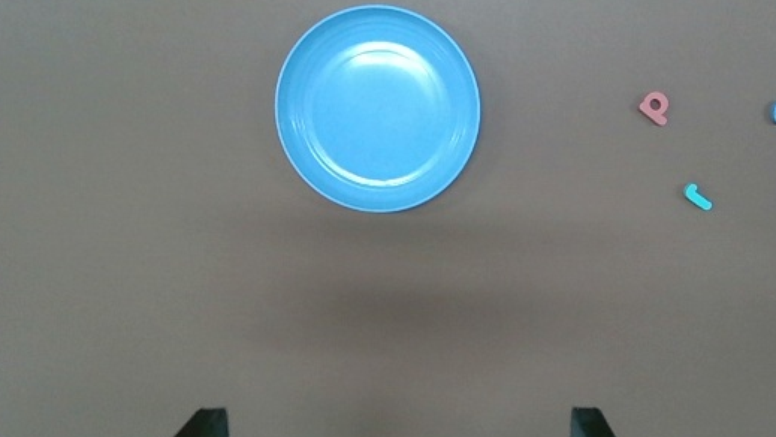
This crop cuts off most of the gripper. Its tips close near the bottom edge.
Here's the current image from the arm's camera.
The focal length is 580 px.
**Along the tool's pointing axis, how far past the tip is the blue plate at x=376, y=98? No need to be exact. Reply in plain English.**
0.42 m forward.

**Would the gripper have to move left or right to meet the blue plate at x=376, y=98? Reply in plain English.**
The blue plate at x=376, y=98? left.

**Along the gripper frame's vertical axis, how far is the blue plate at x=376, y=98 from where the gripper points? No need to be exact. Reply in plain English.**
You need 0.13 m up.

